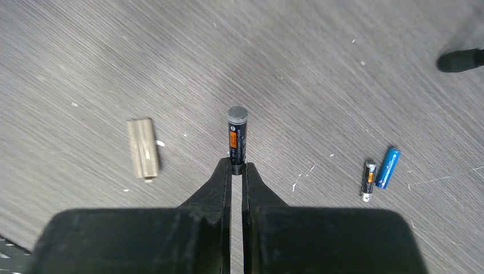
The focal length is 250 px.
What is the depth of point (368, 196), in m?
0.254
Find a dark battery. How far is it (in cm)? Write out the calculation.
Location: (370, 165)
Edge pixels: (365, 201), (371, 160)
Size in pixels = √((371 − 365)² + (201 − 160)²) = 41 px
Real size ≈ 4.4 cm
Depth = focal length × real size / size in pixels = 250 × 4.4 / 41 = 26.8 cm
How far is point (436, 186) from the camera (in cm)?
26.3
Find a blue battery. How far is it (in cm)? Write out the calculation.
Location: (392, 156)
Edge pixels: (379, 187), (395, 148)
Size in pixels = √((395 − 379)² + (187 − 148)²) = 42 px
Real size ≈ 4.3 cm
Depth = focal length × real size / size in pixels = 250 × 4.3 / 42 = 25.6 cm
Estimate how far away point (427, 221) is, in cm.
27.6
